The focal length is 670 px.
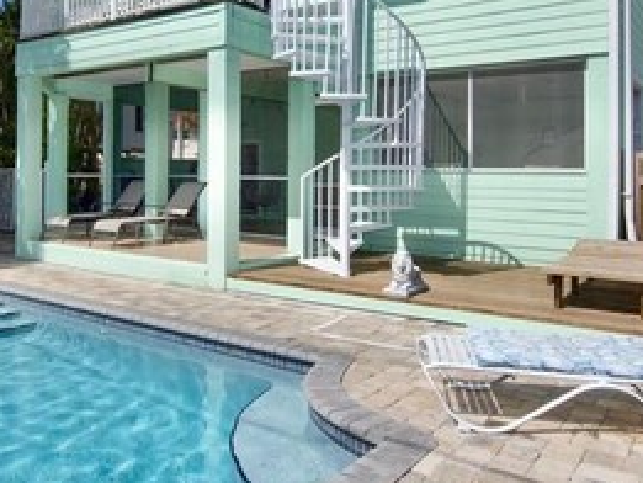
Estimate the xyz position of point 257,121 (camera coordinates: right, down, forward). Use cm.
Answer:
(-143, -260, 1402)

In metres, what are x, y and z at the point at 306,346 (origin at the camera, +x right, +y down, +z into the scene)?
(-0.17, 0.88, 6.03)

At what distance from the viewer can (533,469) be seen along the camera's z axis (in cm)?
388

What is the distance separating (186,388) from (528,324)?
313cm

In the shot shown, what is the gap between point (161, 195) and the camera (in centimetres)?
1223

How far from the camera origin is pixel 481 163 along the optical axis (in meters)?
9.11

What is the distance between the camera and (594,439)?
433 cm

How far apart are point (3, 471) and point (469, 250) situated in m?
6.55

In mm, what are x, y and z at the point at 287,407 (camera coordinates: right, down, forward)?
(-299, 1226, 5251)

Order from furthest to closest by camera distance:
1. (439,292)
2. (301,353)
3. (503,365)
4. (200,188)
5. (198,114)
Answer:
1. (198,114)
2. (200,188)
3. (439,292)
4. (301,353)
5. (503,365)

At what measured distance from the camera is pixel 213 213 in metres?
8.28

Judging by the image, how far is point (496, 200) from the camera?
9072mm

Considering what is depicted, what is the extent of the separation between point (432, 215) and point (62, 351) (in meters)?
5.22

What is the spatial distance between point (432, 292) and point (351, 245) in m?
1.26

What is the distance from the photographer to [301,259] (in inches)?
363

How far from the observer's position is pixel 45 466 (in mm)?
4436

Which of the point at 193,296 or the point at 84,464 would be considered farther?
the point at 193,296

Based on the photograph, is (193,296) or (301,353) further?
(193,296)

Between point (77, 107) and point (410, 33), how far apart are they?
1354 centimetres

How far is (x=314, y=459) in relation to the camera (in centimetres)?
443

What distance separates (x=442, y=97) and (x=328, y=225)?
2.43m

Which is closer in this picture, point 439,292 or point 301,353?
point 301,353

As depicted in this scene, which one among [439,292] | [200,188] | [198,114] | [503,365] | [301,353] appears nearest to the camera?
[503,365]
